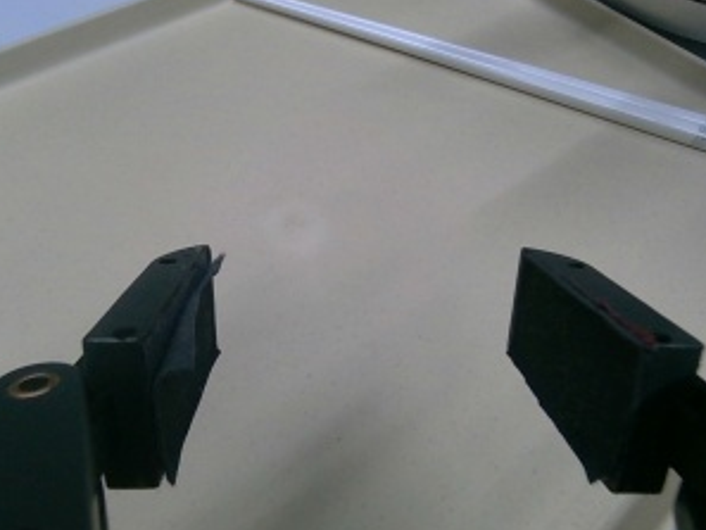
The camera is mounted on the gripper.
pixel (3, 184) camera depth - 222 mm
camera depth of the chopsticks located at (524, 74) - 292 mm
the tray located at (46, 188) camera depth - 223 mm
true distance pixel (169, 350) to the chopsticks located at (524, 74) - 275 mm
